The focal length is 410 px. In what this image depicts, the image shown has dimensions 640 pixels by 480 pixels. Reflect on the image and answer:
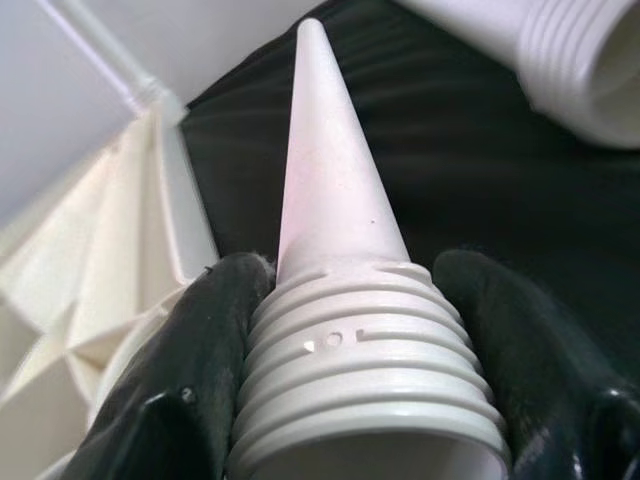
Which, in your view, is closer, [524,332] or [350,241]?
[524,332]

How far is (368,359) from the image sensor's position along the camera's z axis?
0.061m

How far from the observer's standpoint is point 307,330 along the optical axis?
0.226 ft

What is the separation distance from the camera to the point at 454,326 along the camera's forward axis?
0.071m

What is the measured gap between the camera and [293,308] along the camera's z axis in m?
0.075

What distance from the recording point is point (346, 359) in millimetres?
61

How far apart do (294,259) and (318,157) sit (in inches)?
1.80

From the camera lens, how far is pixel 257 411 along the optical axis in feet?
0.208

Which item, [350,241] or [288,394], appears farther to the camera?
[350,241]

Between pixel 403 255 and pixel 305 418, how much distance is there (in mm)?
52

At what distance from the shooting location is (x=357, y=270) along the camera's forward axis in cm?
7.9

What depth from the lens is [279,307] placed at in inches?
2.99

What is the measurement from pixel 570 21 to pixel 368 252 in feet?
0.338

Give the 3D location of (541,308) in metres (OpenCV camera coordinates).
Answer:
(0.035, 0.012, 0.063)

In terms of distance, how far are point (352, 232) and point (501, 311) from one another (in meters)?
0.043

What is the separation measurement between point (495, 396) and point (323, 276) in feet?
0.119

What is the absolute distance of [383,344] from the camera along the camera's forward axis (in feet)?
0.206

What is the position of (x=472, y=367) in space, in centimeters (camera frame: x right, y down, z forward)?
(2.6, 2.2, 6.7)

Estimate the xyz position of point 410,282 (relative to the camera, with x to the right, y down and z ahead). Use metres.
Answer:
(0.017, 0.009, 0.076)

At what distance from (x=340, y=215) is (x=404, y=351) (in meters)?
0.053
